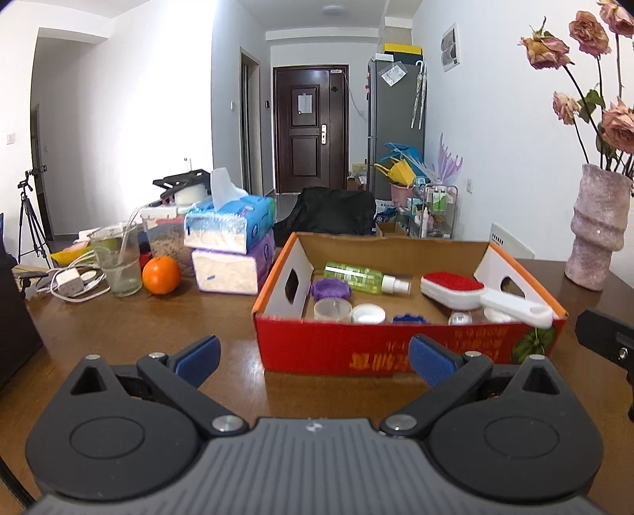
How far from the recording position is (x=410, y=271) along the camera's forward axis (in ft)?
1.53

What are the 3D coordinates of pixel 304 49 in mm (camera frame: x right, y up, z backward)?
(-181, 3327, -3721)

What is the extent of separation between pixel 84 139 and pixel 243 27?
7.567ft

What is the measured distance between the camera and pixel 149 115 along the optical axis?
2.31 m

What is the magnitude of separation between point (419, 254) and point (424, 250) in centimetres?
1.0

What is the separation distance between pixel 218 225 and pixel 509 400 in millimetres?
391

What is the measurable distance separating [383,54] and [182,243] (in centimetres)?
295.1

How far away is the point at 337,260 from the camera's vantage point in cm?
47.1

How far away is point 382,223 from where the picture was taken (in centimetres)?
238.4

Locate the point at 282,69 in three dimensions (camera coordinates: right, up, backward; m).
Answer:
(-0.520, 3.065, -3.923)

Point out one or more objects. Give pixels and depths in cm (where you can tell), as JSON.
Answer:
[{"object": "red cardboard box", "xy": [380, 348], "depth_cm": 25.7}, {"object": "drinking glass", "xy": [116, 263]}, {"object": "grey refrigerator", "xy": [390, 119], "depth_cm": 263.5}, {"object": "green spray bottle", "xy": [364, 277], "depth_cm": 41.8}, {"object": "dark door", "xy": [309, 126], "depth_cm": 431.0}, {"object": "counter", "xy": [130, 317], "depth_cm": 36.5}]

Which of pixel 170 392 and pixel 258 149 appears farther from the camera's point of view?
pixel 258 149

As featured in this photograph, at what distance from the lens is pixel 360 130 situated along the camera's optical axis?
13.909ft

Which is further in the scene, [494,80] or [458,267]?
[494,80]

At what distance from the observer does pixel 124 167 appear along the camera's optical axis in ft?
8.35

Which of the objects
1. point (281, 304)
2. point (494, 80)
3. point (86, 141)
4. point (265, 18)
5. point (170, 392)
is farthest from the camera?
point (265, 18)

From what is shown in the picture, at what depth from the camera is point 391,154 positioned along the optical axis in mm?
2648

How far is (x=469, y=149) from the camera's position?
1.62 m
